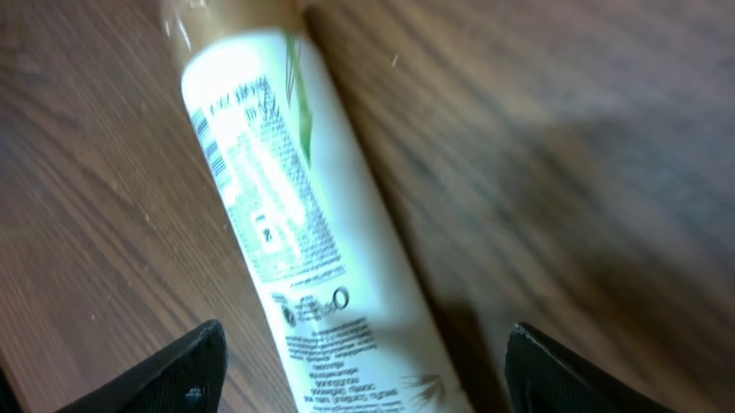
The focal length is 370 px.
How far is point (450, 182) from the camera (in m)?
0.129
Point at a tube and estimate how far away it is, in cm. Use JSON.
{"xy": [353, 328], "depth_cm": 10.7}
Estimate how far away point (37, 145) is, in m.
0.245
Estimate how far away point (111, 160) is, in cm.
21.1
